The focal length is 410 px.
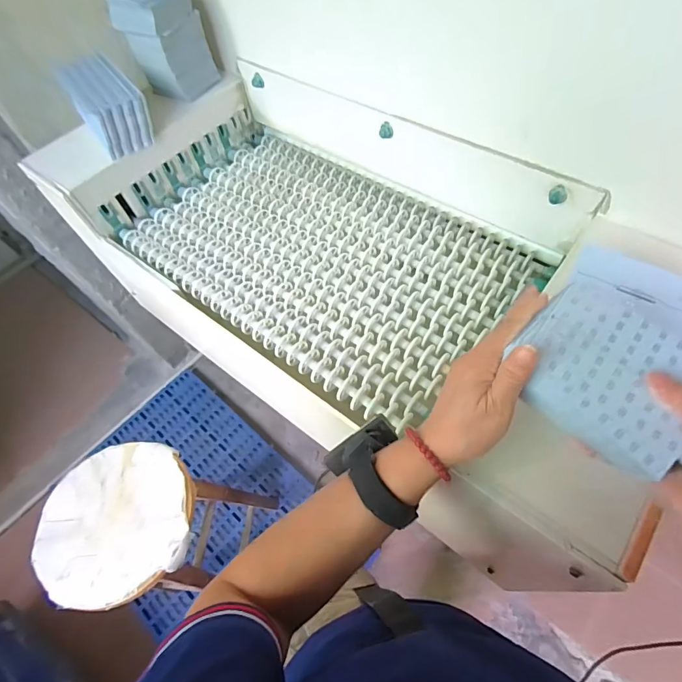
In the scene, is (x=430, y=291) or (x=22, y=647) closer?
(x=430, y=291)

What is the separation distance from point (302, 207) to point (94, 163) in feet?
1.24

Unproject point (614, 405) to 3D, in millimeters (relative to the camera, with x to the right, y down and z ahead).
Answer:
(196, 46, 282)

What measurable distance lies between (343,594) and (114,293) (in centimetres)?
114.4

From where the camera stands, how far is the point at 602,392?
286 millimetres

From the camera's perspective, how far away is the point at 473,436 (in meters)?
0.30

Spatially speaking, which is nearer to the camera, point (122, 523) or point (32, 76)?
point (122, 523)

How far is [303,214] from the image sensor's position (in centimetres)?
76.1

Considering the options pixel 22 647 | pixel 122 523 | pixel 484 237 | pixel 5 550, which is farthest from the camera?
pixel 5 550

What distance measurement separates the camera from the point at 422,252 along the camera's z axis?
0.68 metres

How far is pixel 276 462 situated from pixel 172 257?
892mm

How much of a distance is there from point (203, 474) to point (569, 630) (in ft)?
4.02

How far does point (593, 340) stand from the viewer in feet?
1.00

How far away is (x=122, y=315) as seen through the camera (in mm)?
1371

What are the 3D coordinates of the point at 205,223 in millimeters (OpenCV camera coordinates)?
(-249, -217, 772)

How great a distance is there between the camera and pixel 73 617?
1151 mm

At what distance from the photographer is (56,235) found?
42.74 inches

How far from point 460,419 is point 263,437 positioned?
127.0 cm

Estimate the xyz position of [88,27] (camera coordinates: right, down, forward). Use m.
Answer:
(-0.548, -0.685, 0.934)

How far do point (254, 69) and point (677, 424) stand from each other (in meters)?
0.87

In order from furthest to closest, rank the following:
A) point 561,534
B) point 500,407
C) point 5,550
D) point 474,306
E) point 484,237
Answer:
point 5,550 → point 484,237 → point 474,306 → point 561,534 → point 500,407

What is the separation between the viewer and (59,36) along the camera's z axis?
0.91 meters

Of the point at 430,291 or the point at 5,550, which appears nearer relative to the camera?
the point at 430,291
